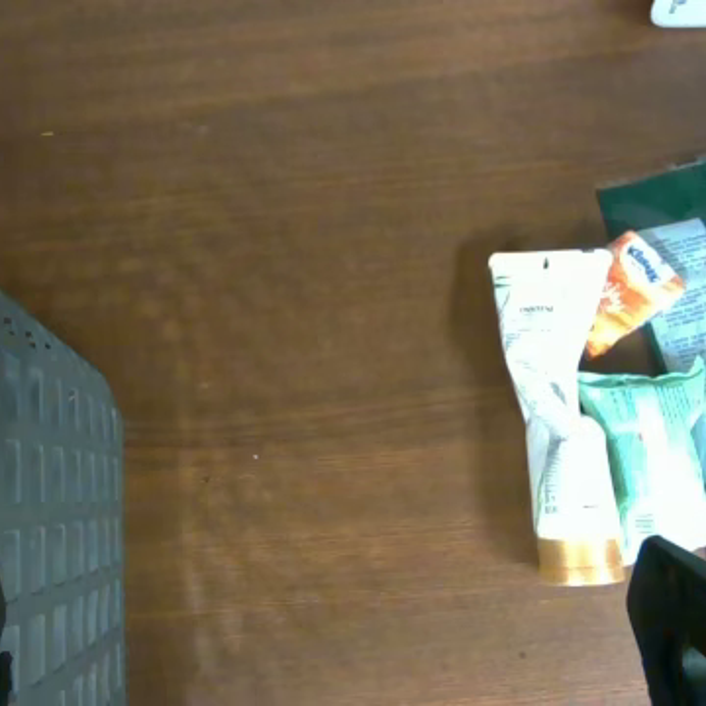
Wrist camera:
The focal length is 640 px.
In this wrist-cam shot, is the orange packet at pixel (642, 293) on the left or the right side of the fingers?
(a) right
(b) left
a
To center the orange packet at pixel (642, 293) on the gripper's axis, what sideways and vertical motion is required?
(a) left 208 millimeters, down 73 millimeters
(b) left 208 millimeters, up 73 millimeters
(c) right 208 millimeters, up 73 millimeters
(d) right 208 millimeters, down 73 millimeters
d
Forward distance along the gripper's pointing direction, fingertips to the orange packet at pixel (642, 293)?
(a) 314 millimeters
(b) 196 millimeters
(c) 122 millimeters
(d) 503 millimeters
a
